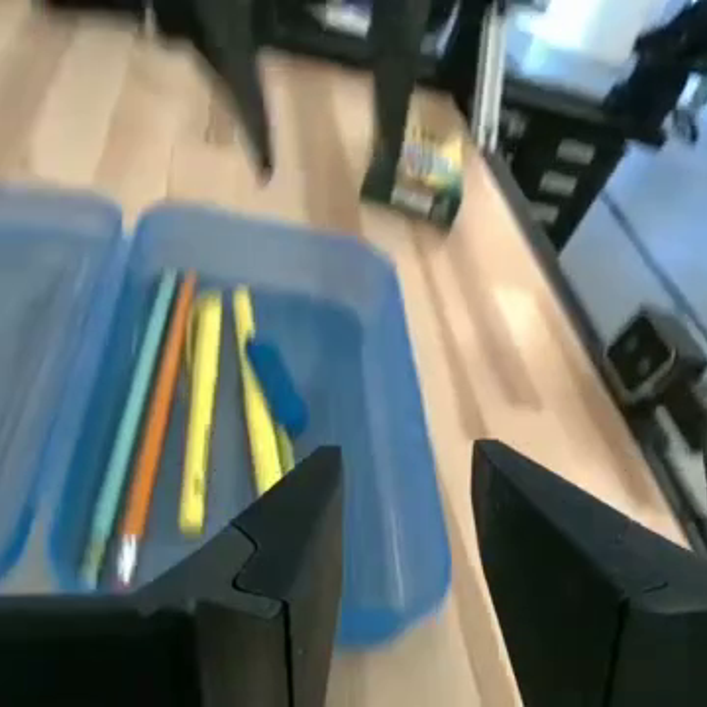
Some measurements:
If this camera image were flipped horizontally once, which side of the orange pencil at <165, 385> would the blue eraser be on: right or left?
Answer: left
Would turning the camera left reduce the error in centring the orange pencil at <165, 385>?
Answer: yes
